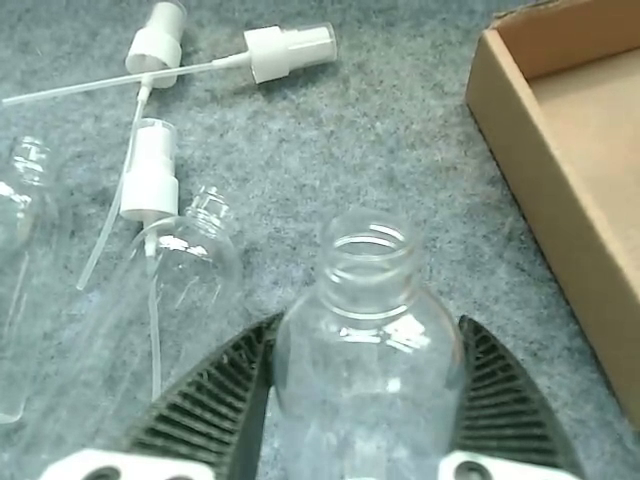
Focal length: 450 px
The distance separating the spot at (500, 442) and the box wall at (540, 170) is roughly 4.4 inches.
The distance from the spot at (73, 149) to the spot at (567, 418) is 9.4 inches.
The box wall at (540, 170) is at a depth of 6.4 inches.
